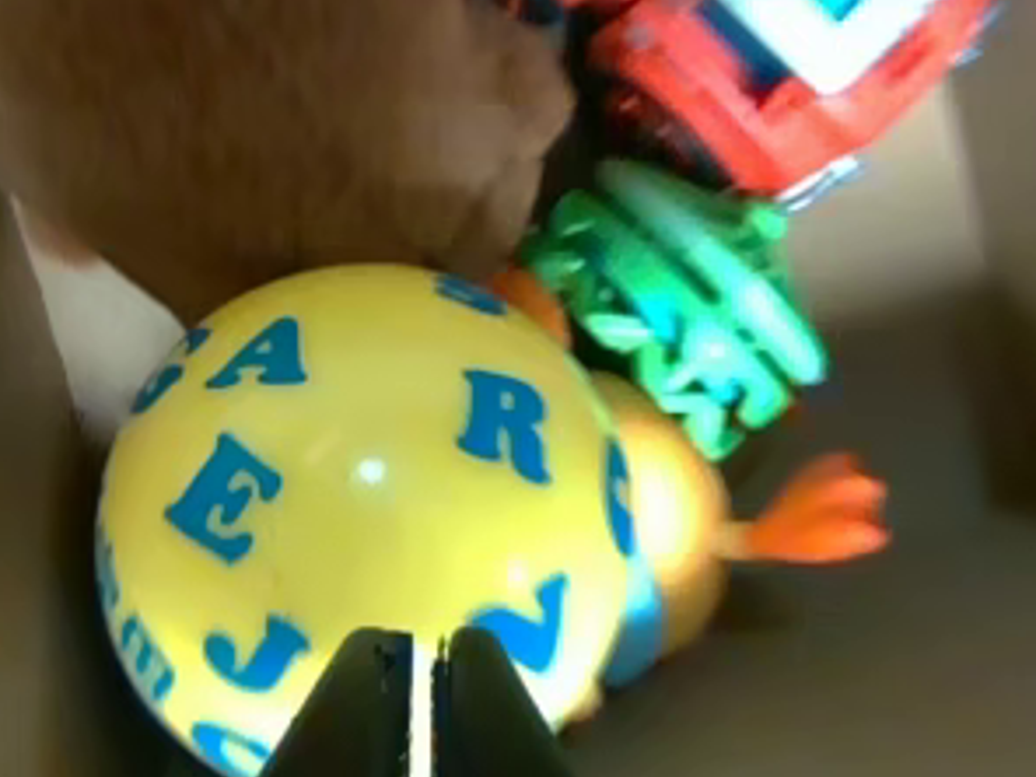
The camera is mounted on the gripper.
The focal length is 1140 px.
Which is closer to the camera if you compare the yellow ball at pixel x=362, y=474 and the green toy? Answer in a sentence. Of the green toy and the yellow ball at pixel x=362, y=474, the one nearer the lens is the yellow ball.
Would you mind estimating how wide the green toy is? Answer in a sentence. The estimated width of the green toy is 46 millimetres.
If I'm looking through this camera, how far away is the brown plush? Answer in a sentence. The brown plush lies at roughly 136 millimetres from the camera.
